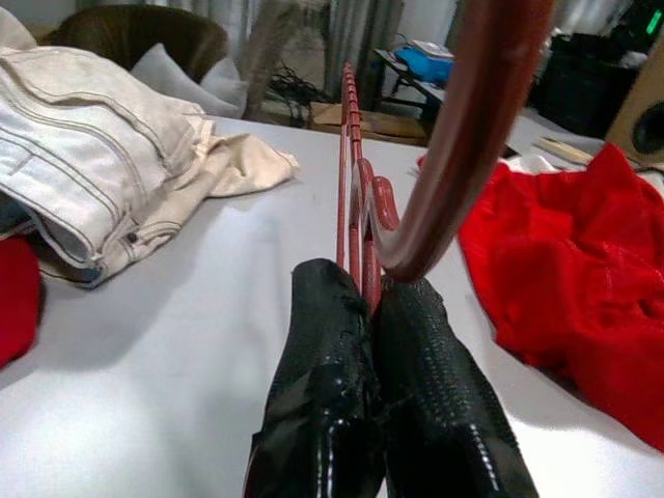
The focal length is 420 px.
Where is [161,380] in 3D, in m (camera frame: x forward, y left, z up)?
(0.238, 0.095, -0.075)

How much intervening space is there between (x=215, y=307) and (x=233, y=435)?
10.1 cm

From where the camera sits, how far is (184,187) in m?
0.37

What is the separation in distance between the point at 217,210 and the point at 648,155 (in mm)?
939

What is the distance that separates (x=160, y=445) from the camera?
20.6 centimetres

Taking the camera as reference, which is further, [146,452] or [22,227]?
[22,227]

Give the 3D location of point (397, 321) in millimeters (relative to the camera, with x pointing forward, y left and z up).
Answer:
(72, -11, -13)

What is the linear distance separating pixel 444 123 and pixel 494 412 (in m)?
0.04

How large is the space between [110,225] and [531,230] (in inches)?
14.72

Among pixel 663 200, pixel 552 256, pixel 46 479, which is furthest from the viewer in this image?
pixel 663 200

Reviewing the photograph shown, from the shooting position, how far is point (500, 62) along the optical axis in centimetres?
5.3

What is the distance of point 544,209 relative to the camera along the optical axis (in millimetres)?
448

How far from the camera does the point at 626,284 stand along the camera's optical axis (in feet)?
1.18

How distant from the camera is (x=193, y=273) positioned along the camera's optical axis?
1.064ft

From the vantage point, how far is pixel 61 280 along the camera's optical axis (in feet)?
0.94

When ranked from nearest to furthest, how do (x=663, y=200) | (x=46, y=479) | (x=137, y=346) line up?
(x=46, y=479), (x=137, y=346), (x=663, y=200)

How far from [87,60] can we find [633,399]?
475mm

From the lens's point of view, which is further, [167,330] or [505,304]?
[505,304]

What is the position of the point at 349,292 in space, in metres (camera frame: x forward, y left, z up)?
(0.077, -0.003, -0.008)

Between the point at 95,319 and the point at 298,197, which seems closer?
the point at 95,319

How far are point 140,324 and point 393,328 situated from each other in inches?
9.48

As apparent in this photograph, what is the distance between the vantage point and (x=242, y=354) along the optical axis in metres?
0.27

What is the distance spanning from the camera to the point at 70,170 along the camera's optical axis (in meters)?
0.24
